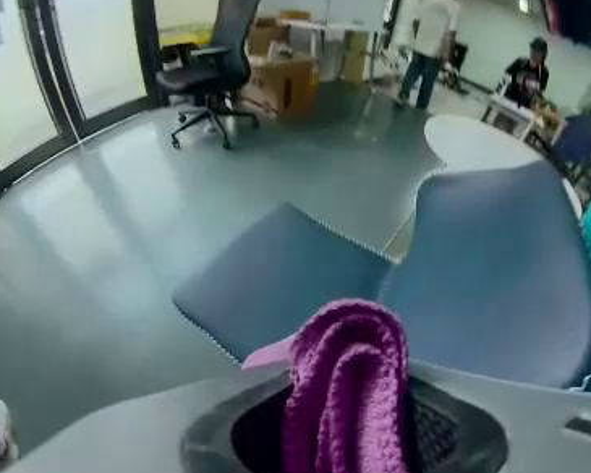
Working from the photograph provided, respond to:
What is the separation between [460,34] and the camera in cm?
397.6

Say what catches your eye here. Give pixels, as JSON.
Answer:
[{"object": "backrest", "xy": [494, 285]}, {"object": "cloth", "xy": [348, 425]}, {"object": "black office chair", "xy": [211, 68]}]

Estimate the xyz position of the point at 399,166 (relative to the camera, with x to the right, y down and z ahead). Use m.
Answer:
(0.727, -0.508, 1.596)

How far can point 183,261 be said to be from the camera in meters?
1.046

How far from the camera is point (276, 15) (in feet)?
5.523

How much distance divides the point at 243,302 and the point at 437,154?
20.96 inches

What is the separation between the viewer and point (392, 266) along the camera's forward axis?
0.544 meters

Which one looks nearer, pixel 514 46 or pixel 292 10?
pixel 292 10

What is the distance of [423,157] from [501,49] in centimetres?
541.6

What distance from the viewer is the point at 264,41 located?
5.508ft

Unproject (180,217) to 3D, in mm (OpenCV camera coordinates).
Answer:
(-578, -92, 1199)

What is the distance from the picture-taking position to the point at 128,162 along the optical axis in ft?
4.836

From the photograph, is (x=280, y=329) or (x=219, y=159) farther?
(x=219, y=159)

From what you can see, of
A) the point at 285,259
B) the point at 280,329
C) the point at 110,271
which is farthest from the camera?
the point at 110,271

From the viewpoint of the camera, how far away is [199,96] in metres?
1.510

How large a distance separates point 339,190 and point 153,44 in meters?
1.917

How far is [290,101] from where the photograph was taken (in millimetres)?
1849

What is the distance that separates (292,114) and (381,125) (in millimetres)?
799
